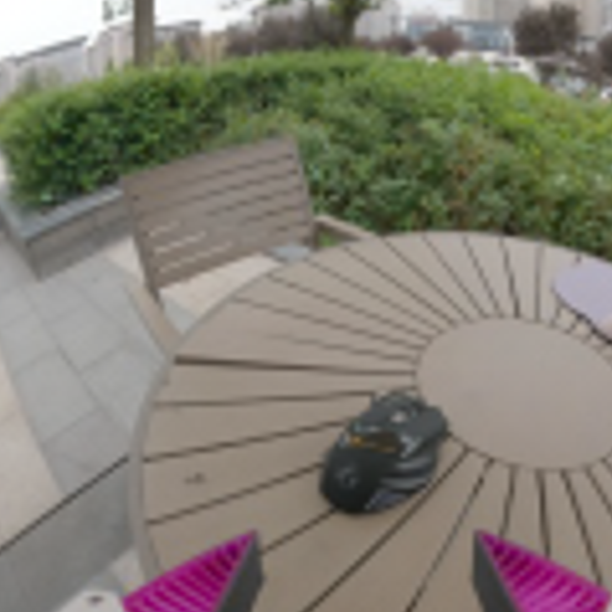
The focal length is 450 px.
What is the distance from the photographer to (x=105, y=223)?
2.87m

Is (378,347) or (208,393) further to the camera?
(378,347)

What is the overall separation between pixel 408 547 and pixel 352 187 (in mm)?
2425

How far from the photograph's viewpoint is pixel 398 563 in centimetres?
28.0

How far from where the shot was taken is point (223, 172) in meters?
1.11

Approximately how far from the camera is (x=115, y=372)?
1780mm

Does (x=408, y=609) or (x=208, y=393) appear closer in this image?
(x=408, y=609)

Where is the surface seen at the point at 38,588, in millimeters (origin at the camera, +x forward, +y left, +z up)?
(966, 863, -794)

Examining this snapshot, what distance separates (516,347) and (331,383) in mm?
223

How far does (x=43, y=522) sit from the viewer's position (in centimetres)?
117.6

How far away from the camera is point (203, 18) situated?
471.1 cm

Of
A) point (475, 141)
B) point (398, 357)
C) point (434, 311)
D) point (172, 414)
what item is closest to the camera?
point (172, 414)

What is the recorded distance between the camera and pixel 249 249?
1.15 m

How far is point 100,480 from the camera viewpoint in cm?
132.6

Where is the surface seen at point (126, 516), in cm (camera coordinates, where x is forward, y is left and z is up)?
(120.6, 58.3, -62.2)

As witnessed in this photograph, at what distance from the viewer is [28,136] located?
252.7 centimetres

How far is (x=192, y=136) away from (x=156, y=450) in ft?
11.49

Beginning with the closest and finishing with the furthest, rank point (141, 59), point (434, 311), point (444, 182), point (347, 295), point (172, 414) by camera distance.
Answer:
point (172, 414) → point (434, 311) → point (347, 295) → point (444, 182) → point (141, 59)

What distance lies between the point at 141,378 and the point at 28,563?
2.908 ft

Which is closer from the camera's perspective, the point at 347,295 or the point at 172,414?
the point at 172,414

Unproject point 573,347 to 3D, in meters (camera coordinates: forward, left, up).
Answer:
(0.476, -0.322, -0.042)

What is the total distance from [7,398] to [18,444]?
34.9 cm

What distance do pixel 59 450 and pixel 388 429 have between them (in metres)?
1.52
